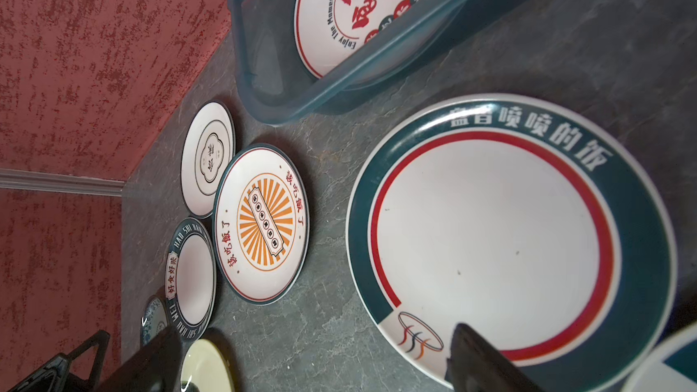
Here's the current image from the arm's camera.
Q: For the longest reach from an image edge to the HAO SHI plate at pixel 193,275, should the arm enter from the right or left edge?
A: right
Q: Suppose a half-photo thumbnail must exclude the part of the HAO SHI plate at pixel 193,275. Which half, left or right, should it show?
A: right
Q: Say someone nudges the green-rimmed plate at pixel 489,245 straight toward the middle of the picture. Would it slide right or left?
A: left
